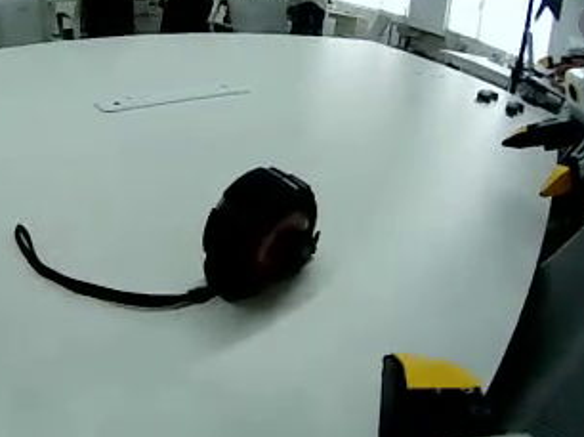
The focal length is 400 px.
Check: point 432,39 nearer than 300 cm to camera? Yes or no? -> No
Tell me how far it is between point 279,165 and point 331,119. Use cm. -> 24.3 cm
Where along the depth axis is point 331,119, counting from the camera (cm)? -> 69.0 cm
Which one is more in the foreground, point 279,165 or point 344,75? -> Point 279,165
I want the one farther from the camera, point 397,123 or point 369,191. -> Point 397,123
